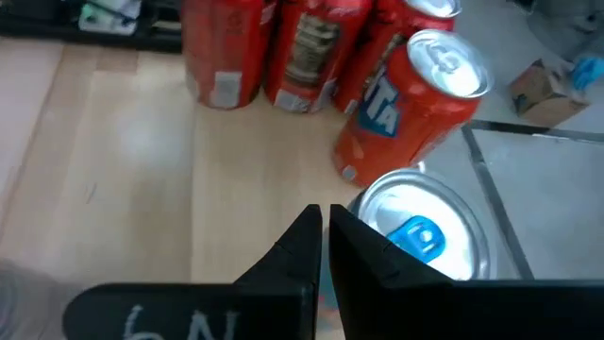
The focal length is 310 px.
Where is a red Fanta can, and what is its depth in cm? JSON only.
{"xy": [432, 81], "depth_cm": 17.0}
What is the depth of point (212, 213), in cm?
22.6
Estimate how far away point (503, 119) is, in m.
1.801
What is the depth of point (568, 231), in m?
1.511
